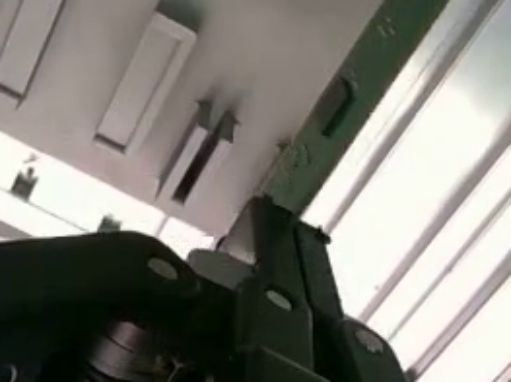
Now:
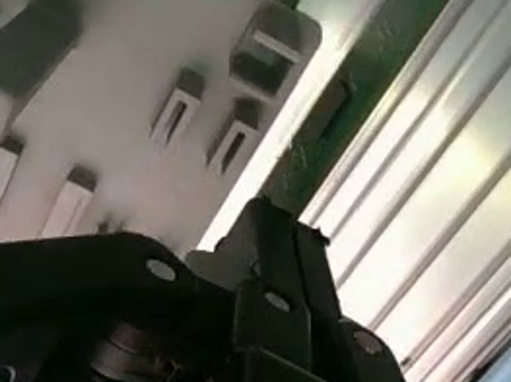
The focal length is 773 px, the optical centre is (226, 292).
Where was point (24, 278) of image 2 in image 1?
on the gripper
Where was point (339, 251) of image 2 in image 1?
out of view
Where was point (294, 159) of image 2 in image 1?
moved
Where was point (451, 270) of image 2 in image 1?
out of view
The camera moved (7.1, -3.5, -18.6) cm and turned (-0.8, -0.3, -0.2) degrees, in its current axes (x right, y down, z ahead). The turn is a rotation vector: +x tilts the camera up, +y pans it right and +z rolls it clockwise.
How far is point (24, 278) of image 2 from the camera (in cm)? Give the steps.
Same point in image 1: it moves with the camera, so can't triangulate
Depth by eye ≈ 9.8 cm
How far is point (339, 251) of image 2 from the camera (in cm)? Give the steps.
Same point in image 1: out of view, so can't triangulate
Depth by eye ≈ 49.3 cm
